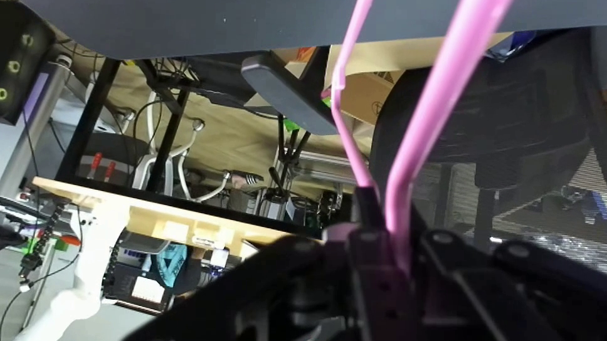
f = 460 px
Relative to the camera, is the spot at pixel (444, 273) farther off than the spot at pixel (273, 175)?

no

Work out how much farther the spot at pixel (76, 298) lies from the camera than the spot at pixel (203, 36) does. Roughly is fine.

4 feet

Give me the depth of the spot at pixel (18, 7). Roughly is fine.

7 feet

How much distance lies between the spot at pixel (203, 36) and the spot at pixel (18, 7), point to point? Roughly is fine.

7 feet

